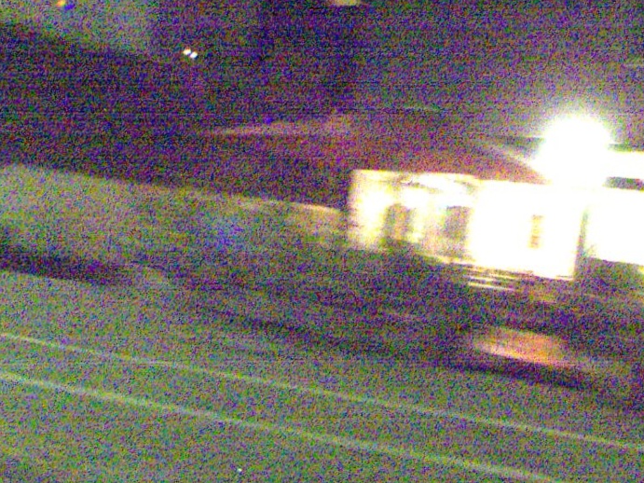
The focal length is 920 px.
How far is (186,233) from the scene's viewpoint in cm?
1260

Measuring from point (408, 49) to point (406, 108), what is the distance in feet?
10.3

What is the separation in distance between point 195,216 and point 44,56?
12.6 ft

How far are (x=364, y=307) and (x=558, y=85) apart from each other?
19.6 feet

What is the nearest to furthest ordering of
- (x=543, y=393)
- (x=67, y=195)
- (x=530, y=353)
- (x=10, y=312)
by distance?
(x=543, y=393) → (x=10, y=312) → (x=530, y=353) → (x=67, y=195)

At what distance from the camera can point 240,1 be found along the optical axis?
2461 centimetres

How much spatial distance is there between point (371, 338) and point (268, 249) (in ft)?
6.70

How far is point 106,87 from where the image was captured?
51.3 feet

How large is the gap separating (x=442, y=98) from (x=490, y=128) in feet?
3.66

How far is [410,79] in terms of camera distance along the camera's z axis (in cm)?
1663

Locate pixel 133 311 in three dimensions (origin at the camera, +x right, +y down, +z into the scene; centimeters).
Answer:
(-220, 80, 1124)

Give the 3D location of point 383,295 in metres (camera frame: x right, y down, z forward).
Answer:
(0.77, 0.63, 11.23)

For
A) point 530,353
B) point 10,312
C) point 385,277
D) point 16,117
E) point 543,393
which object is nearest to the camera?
point 543,393

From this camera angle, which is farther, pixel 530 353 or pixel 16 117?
pixel 16 117

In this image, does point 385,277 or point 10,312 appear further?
point 385,277

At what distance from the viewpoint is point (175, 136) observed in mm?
17003

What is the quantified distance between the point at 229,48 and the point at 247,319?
45.5 ft

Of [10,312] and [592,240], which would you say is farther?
[592,240]

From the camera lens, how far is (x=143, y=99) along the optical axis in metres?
16.3

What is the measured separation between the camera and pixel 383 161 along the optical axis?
13.9 metres

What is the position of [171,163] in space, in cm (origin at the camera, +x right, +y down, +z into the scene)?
(-270, -138, 1709)

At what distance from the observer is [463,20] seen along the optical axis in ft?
52.8

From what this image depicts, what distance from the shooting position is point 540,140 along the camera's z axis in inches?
594
